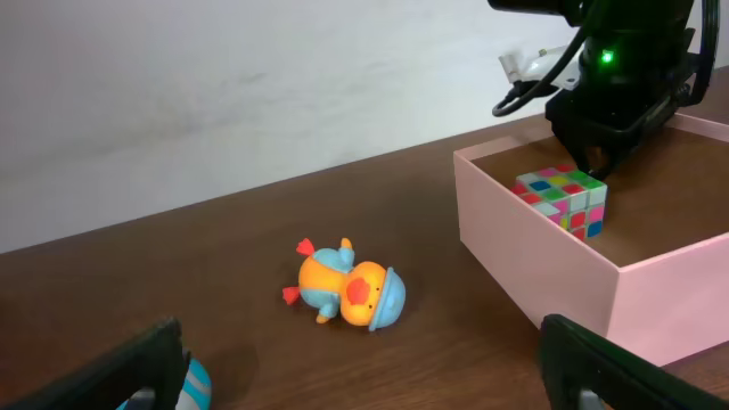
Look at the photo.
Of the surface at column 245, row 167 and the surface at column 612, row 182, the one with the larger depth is the surface at column 245, row 167.
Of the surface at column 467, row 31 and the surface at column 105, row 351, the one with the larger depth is the surface at column 467, row 31.
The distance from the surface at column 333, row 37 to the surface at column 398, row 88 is 12.5 cm.
